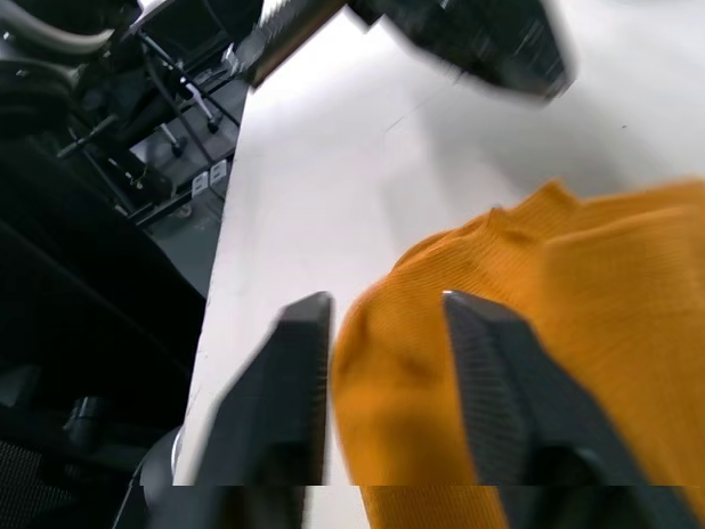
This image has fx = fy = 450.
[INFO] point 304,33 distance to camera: 0.144 metres.
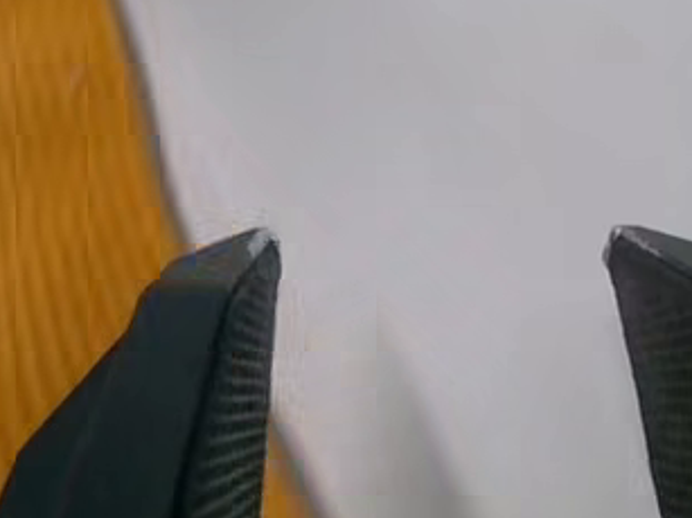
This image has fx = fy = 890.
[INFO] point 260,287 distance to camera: 0.092 metres.
